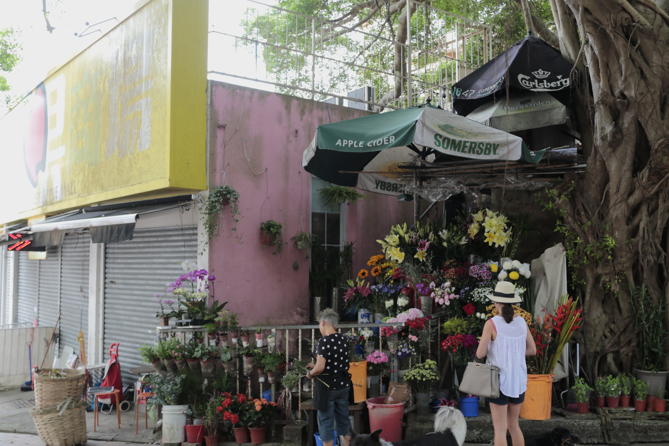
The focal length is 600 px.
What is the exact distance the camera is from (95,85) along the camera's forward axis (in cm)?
1113

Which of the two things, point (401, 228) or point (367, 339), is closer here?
point (367, 339)

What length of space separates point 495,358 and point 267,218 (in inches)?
179

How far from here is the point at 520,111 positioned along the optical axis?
7879 mm

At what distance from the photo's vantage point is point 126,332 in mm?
10392

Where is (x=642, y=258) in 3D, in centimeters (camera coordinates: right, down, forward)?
(381, 44, 712)

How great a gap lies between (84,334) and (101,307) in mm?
1087

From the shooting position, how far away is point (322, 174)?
26.7 ft

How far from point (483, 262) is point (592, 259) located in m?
1.38

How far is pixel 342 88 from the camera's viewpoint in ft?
36.5

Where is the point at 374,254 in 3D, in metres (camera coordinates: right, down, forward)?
(0.71, 0.55, 10.36)

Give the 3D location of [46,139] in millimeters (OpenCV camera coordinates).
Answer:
(-6252, -1811, 13688)

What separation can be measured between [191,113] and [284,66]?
6.44 feet

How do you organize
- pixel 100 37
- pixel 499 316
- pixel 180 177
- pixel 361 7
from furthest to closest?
pixel 361 7 > pixel 100 37 > pixel 180 177 > pixel 499 316

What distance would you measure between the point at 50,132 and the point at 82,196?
3.01 meters

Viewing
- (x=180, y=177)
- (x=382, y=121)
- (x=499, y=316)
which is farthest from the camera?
(x=180, y=177)

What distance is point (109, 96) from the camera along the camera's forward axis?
34.3 feet

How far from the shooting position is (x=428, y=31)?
440 inches

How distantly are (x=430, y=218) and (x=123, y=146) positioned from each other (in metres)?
5.32

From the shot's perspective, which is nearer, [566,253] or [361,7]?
[566,253]

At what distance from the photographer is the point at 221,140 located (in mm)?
8572

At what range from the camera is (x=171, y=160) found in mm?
8118

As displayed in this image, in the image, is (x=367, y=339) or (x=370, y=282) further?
(x=370, y=282)
